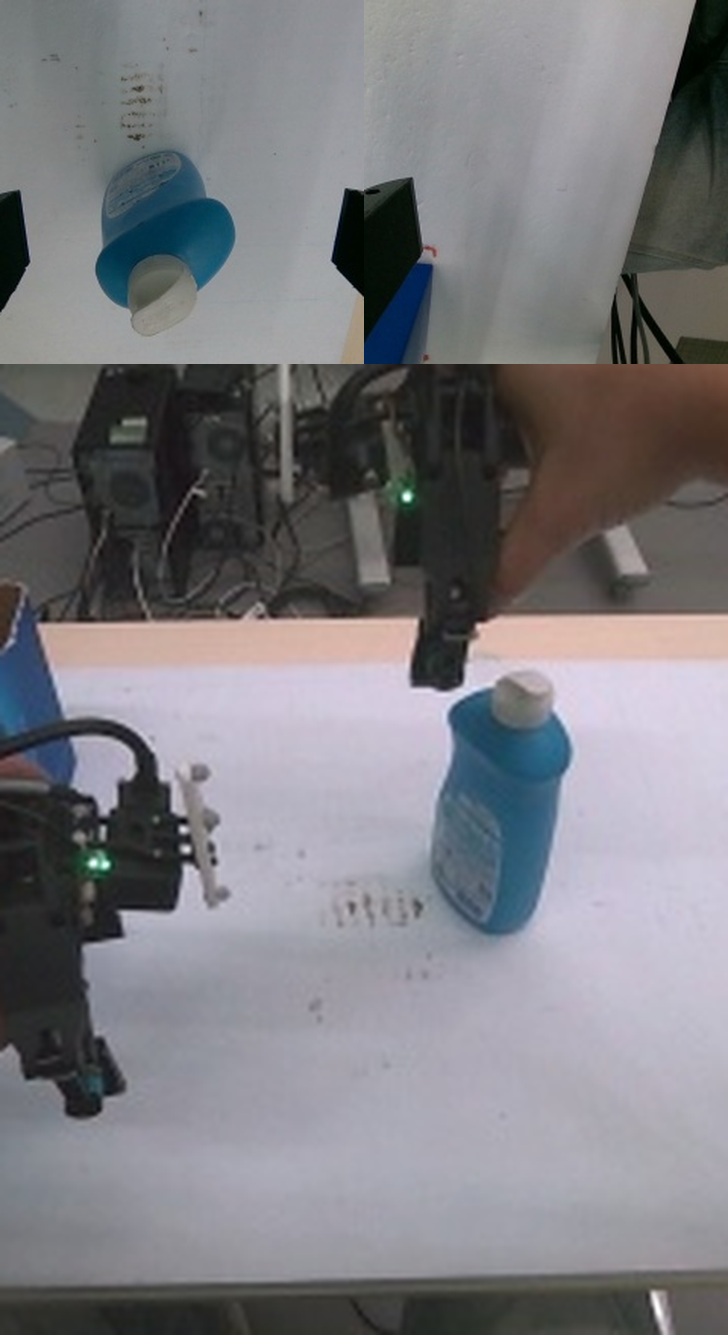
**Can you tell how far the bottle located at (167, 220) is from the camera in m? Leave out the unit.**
0.176

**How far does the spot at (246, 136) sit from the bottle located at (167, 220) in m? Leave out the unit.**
0.187

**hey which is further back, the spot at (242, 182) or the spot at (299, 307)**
spot at (299, 307)

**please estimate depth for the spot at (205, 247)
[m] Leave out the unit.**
0.178

